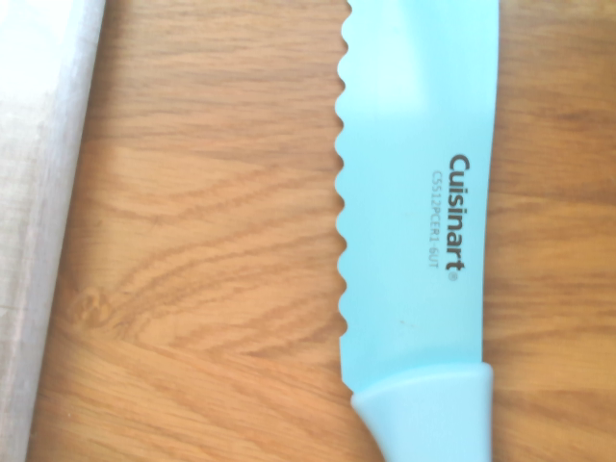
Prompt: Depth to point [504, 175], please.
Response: approx. 0.150 meters

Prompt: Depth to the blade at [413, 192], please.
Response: approx. 0.139 meters

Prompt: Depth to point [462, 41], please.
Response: approx. 0.143 meters

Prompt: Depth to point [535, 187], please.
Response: approx. 0.150 meters

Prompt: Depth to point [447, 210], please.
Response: approx. 0.138 meters

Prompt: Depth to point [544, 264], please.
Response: approx. 0.149 meters

